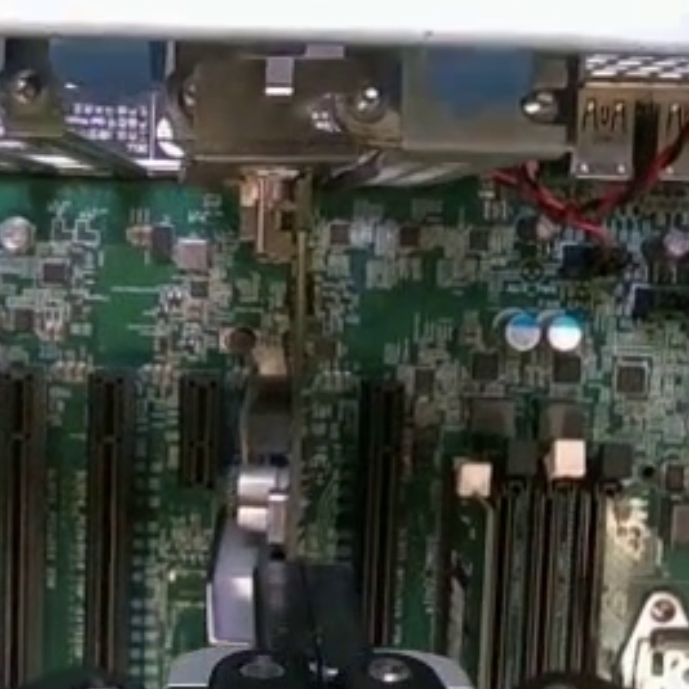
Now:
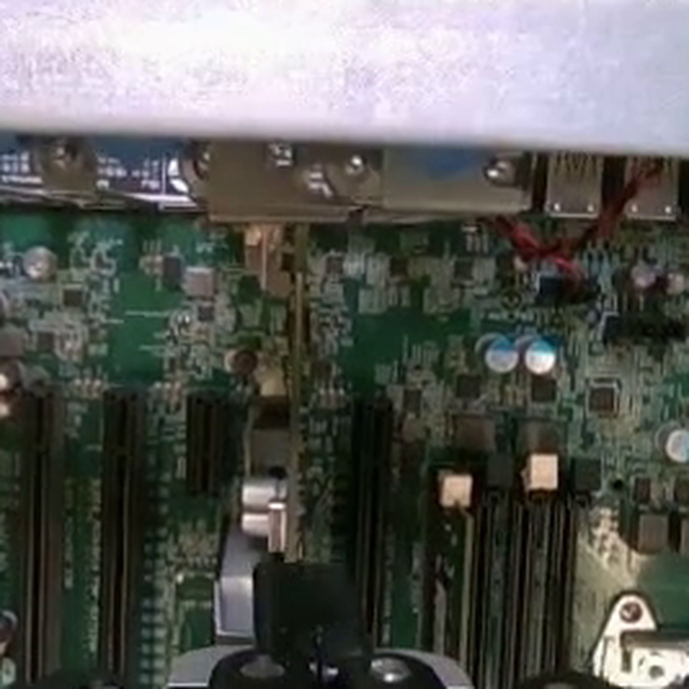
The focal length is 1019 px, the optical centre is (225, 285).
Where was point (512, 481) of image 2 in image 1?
[534, 469]
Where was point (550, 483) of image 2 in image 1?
[577, 471]
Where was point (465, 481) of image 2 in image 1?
[484, 469]
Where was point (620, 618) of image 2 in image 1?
[651, 616]
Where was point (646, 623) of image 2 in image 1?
[679, 622]
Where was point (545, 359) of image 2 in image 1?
[570, 336]
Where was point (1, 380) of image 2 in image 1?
out of view
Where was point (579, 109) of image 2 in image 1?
[665, 0]
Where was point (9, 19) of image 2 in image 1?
out of view
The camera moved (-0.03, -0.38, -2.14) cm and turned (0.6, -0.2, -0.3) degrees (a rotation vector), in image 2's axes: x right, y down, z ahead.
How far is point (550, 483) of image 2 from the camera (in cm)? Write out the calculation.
Same point in image 1: (577, 471)
Lens distortion: small
With the camera's turn undone = (577, 471) rotated by (-0.6, 0.2, 0.3) degrees = (581, 484)
Parallax in x = 581 - 550 = 31 px
Pixels from centre = 581 - 225 = 356 px
Depth = (focal length · move right - pixels from centre · move ahead) / parallax = (1019 · (-0.03) - 356 · (-2.14)) / 31 = (-30.57 - (-761.84)) / 31 = 731.27 / 31 = 23.6 cm
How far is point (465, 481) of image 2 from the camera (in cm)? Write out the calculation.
Same point in image 1: (484, 469)
Lens distortion: small
With the camera's turn undone = (484, 469) rotated by (-0.6, 0.2, 0.3) degrees = (487, 482)
Parallax in x = 487 - 465 = 22 px
Pixels from centre = 487 - 225 = 262 px
Depth = (focal length · move right - pixels from centre · move ahead) / parallax = (1019 · (-0.03) - 262 · (-2.14)) / 22 = (-30.57 - (-560.68)) / 22 = 530.11 / 22 = 24.1 cm
